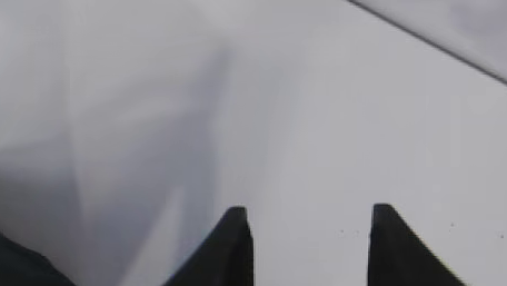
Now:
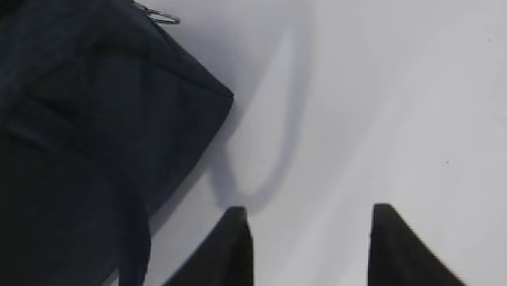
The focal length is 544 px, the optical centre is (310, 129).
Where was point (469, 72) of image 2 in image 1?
hidden
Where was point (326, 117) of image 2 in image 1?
out of view
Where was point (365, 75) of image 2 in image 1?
[280, 255]
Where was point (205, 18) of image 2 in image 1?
[66, 151]
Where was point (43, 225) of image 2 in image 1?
out of view
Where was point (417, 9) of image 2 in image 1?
[362, 158]
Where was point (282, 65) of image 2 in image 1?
[164, 230]
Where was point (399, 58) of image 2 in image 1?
[332, 233]
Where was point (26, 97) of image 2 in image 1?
out of view
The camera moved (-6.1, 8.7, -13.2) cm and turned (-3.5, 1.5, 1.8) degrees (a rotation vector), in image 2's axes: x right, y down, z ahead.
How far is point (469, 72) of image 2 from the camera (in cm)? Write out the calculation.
Same point in image 1: hidden, so can't triangulate
Depth ~ 39.3 cm
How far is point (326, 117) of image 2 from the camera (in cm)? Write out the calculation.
Same point in image 1: out of view, so can't triangulate
Depth ~ 40.3 cm
